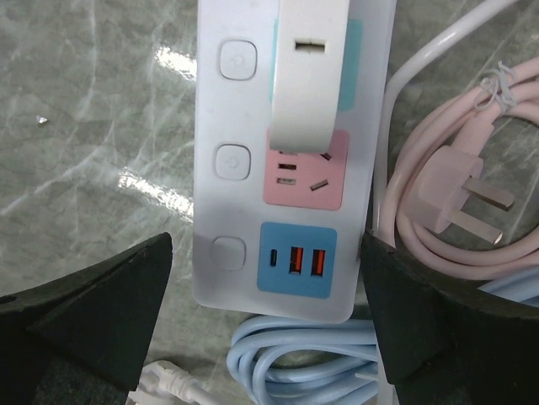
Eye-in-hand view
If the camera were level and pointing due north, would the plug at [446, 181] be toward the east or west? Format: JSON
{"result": "east"}
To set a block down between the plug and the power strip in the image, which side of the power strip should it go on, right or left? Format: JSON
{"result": "right"}
